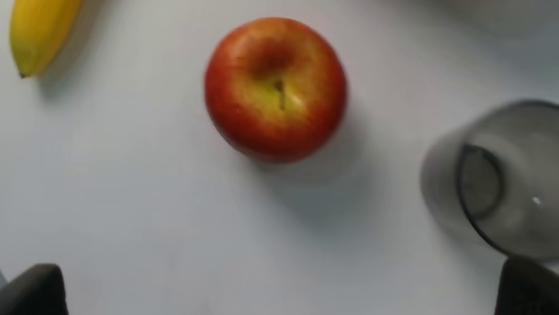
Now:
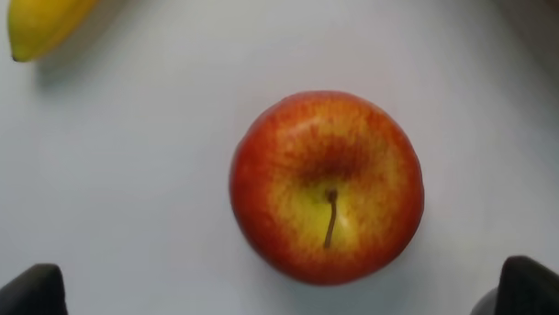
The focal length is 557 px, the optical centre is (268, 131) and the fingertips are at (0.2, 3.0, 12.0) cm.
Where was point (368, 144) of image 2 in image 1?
[291, 38]
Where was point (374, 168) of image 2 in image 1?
[300, 53]
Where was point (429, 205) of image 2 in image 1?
[366, 110]
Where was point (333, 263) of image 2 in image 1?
[294, 127]
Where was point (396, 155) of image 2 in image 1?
[313, 41]
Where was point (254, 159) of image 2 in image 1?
[217, 70]
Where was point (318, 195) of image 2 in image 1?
[270, 85]
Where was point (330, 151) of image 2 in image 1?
[265, 48]
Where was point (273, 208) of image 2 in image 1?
[239, 98]
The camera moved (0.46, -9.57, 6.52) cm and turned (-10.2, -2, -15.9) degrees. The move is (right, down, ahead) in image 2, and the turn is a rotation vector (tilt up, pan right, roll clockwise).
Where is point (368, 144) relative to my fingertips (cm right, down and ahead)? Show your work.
Match in image 1: (291, 38)
Lens distortion: small
Without the rotation = (291, 38) rotated by (10.2, 2, 15.9) degrees = (352, -54)
Parallax in y = -54 − 144 = -198 px
Pixels from centre = -54 − 131 = -185 px
Depth = (focal length × move down − pixels from centre × move ahead) / parallax = (557 × (-9.57) − (-185) × 6.52) / (-198) = (-5330.49 − (-1206.2)) / (-198) = -4124.29 / (-198) = 20.8 cm
Right of the camera = (x − centre x) × depth / focal length = (368 − 268) × 20.8 / 557 = 3.7 cm
Down from the camera = (y − centre y) × depth / focal length = (144 − 131) × 20.8 / 557 = 0.5 cm
Offset = (right, down, depth) − fingertips = (3.7, 0.5, 20.8) − (0.2, 3.0, 12.0) = (3.5, -2.5, 8.8) cm
Is that point where the fingertips would close? no
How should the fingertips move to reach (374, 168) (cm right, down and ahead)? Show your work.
Match in image 1: (300, 53)
Lens distortion: small
Without the rotation = (300, 53) rotated by (10.2, 2, 15.9) degrees = (356, -36)
Parallax in y = -36 − 168 = -204 px
Pixels from centre = -36 − 131 = -167 px
Depth = (focal length × move down − pixels from centre × move ahead) / parallax = (557 × (-9.57) − (-167) × 6.52) / (-204) = (-5330.49 − (-1088.84)) / (-204) = -4241.65 / (-204) = 20.8 cm
Right of the camera = (x − centre x) × depth / focal length = (374 − 268) × 20.8 / 557 = 4.0 cm
Down from the camera = (y − centre y) × depth / focal length = (168 − 131) × 20.8 / 557 = 1.4 cm
Offset = (right, down, depth) − fingertips = (4.0, 1.4, 20.8) − (0.2, 3.0, 12.0) = (3.8, -1.6, 8.8) cm
Is that point where the fingertips would close? no
